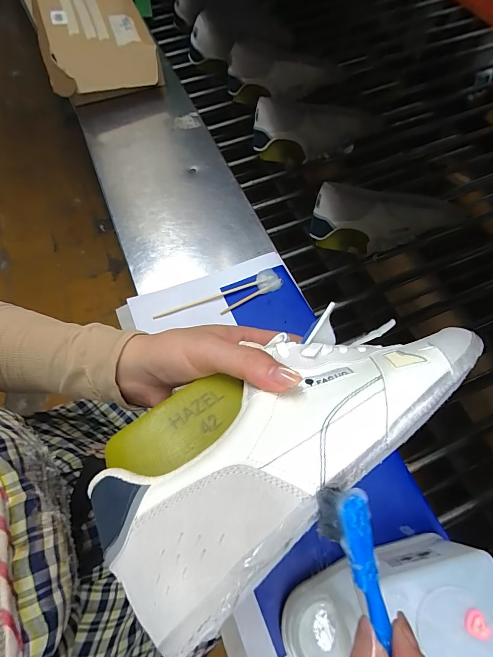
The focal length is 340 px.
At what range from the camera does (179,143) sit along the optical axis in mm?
691

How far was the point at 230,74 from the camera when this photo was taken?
734 millimetres

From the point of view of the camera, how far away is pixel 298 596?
34.9 centimetres

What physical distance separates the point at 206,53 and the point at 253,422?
92.2 cm

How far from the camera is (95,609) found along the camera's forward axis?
296 mm

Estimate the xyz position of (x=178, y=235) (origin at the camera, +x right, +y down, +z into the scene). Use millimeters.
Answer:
(-115, -158, 572)

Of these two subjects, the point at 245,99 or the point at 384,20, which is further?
the point at 384,20

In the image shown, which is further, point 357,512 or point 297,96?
point 297,96

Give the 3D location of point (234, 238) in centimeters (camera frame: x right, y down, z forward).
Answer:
(-2.0, -15.2, 57.0)

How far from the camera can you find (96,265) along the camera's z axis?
4.828 ft

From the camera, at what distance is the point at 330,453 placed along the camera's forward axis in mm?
163

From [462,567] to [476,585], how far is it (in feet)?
0.047

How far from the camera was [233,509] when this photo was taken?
0.145m

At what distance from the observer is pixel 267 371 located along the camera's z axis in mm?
193

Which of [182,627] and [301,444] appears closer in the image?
[182,627]

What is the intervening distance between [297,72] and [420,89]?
345mm

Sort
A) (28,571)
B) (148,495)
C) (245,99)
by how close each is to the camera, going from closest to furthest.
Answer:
(148,495), (28,571), (245,99)

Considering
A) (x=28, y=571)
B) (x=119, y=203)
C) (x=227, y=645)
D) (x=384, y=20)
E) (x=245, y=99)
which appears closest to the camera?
(x=28, y=571)

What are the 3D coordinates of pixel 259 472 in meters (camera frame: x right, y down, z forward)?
(0.006, 0.066, 0.154)

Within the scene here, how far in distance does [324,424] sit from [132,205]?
56.7 centimetres

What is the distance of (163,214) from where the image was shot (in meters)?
0.591

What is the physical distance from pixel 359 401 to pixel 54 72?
84.9 cm

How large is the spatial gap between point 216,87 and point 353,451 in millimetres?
911
